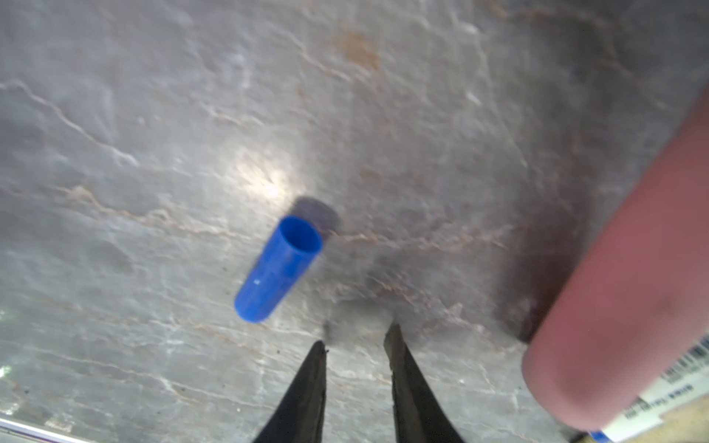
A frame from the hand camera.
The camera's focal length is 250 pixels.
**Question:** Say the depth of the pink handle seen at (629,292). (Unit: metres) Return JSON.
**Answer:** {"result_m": 0.05}

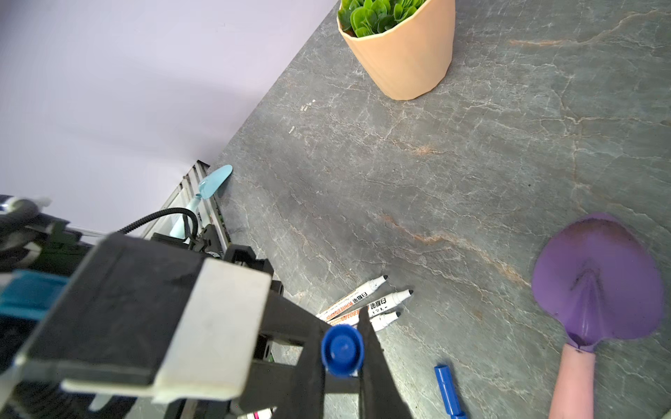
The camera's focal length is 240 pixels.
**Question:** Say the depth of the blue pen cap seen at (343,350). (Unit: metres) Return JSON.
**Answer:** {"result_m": 0.07}

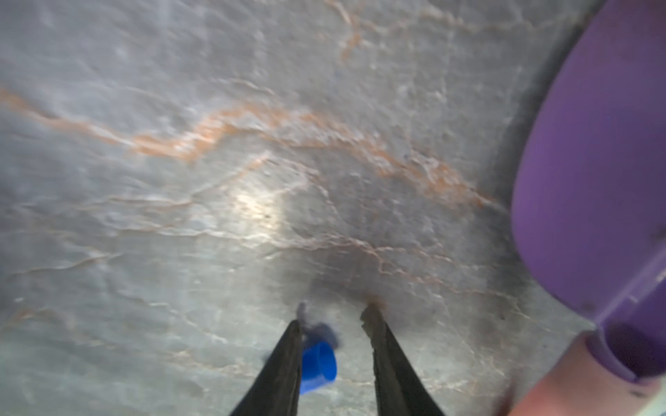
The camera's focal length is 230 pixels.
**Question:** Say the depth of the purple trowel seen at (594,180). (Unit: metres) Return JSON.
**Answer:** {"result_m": 0.06}

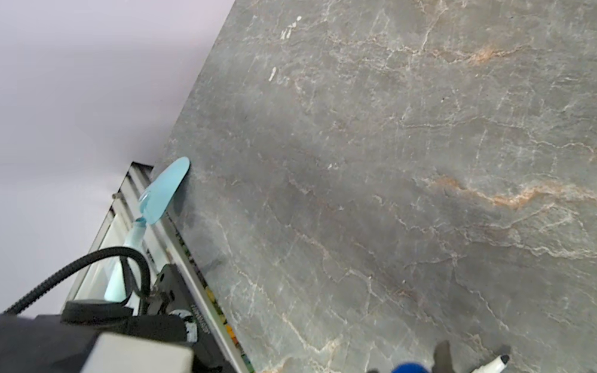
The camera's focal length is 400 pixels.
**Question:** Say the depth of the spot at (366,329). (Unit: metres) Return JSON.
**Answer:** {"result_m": 0.33}

